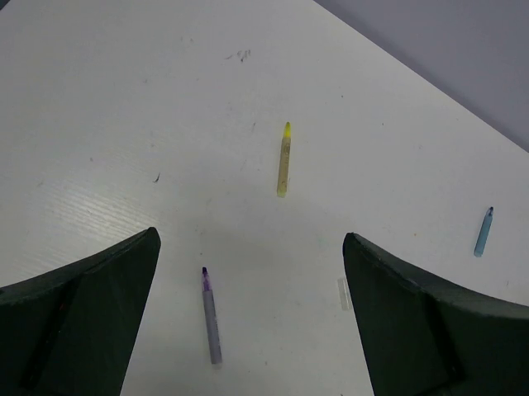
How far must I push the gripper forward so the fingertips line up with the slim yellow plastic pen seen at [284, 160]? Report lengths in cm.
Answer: 23.3
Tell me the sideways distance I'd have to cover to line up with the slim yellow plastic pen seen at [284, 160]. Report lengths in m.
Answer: right by 0.030
